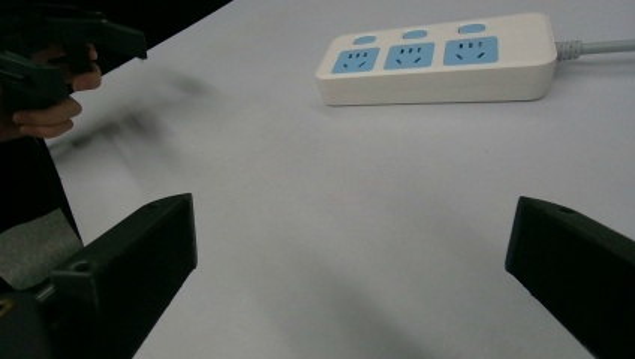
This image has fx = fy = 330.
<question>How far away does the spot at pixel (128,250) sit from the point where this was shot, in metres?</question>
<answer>Approximately 0.065 metres.</answer>
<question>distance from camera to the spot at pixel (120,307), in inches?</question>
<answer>The spot at pixel (120,307) sits about 2.5 inches away.</answer>
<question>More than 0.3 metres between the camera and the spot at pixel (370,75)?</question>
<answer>no</answer>
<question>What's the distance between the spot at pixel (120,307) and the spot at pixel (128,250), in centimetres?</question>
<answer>~1.1 centimetres</answer>
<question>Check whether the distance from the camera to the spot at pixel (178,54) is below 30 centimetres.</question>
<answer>no</answer>
